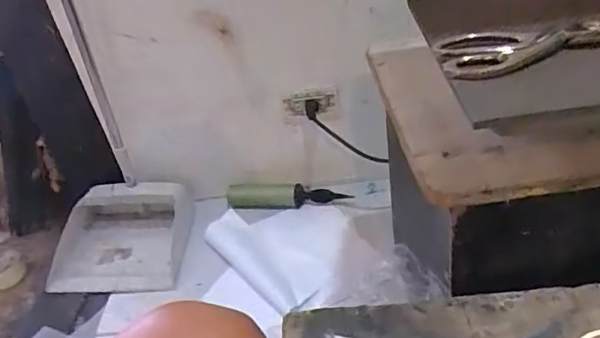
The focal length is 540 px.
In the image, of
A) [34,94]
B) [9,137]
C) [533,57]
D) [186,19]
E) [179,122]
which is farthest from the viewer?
[9,137]

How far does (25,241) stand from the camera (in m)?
1.39

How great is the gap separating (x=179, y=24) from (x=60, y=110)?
41.6cm

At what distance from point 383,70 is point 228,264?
49.8cm

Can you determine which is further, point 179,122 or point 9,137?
point 9,137

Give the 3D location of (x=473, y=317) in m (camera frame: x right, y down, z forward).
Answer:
(0.140, 0.120, 0.438)

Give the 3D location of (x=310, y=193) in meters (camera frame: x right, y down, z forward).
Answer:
(0.024, 0.055, 1.199)

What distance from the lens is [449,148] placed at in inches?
21.99

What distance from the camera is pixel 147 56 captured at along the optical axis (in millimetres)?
1006

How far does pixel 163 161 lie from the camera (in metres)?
1.15

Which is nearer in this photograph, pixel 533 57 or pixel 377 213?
pixel 533 57

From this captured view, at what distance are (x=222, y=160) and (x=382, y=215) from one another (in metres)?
0.36

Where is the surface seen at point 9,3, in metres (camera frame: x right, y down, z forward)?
(-0.550, -0.314, 1.028)

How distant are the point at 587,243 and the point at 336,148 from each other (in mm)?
600

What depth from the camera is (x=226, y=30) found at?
3.335ft

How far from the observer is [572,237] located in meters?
0.58

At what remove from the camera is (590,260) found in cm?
60.6

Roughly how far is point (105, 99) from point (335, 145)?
18.28 inches

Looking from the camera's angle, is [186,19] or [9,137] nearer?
[186,19]

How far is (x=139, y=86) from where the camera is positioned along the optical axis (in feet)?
3.43

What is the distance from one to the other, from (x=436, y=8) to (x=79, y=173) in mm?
1101

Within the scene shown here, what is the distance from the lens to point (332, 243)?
107.3 cm

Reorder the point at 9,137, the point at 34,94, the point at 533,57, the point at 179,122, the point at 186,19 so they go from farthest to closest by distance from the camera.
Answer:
1. the point at 9,137
2. the point at 34,94
3. the point at 179,122
4. the point at 186,19
5. the point at 533,57
